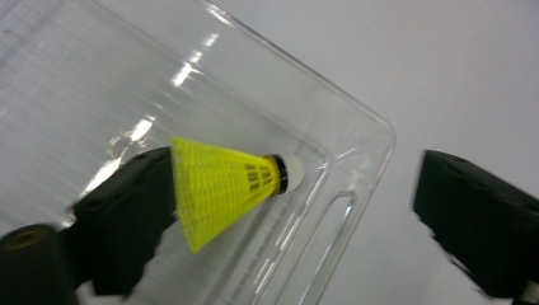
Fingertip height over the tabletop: 0.086 m.
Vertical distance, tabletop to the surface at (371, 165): 0.000 m.
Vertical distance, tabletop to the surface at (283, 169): 0.035 m.
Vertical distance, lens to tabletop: 0.197 m.
